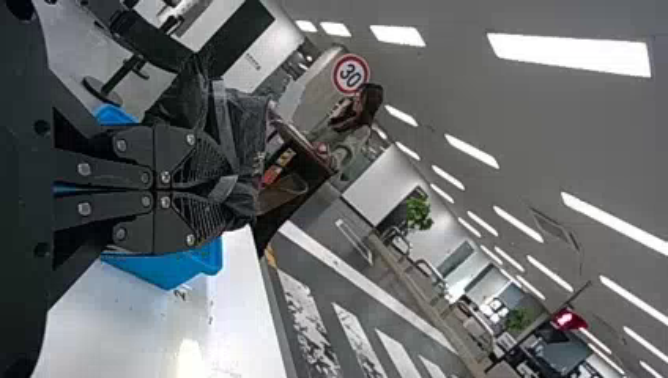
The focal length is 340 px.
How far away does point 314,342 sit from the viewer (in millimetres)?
2339

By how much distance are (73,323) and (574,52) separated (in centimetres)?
286.2

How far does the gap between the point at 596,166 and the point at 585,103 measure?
2.567 ft

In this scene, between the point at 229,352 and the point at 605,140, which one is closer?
the point at 229,352

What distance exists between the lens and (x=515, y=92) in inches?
129.93

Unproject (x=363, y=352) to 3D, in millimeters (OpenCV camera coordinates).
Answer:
(202, 1367, 2829)

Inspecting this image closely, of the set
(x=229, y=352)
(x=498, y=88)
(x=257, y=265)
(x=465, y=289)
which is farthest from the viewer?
(x=465, y=289)

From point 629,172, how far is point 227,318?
359.3cm

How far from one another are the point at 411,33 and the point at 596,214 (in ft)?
9.243

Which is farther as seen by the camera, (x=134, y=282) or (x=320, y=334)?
(x=320, y=334)

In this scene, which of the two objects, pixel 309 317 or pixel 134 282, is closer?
pixel 134 282

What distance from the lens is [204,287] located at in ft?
1.757

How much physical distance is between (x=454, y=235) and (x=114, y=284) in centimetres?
711.0

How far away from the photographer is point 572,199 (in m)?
3.806

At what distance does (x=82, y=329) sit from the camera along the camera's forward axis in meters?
0.329

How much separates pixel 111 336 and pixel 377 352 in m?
3.051

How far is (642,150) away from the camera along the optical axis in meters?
2.625

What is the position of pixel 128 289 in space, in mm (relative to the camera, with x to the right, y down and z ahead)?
(-256, 124, 413)

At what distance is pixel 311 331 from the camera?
2435 mm

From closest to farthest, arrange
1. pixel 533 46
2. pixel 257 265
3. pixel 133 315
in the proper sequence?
1. pixel 133 315
2. pixel 257 265
3. pixel 533 46

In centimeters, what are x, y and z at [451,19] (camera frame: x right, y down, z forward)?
(106.2, -158.8, 320.8)

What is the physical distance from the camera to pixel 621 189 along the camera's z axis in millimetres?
3134

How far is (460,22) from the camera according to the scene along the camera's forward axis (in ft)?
10.305
